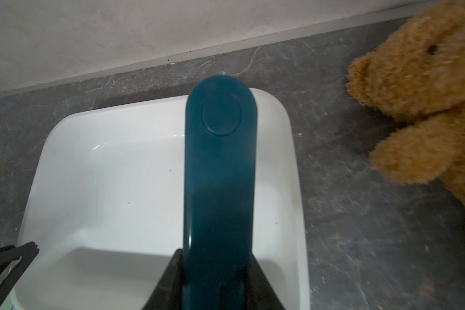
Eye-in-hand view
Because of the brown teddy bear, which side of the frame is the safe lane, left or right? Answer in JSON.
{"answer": "left"}
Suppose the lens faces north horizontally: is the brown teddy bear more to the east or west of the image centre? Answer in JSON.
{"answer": "east"}
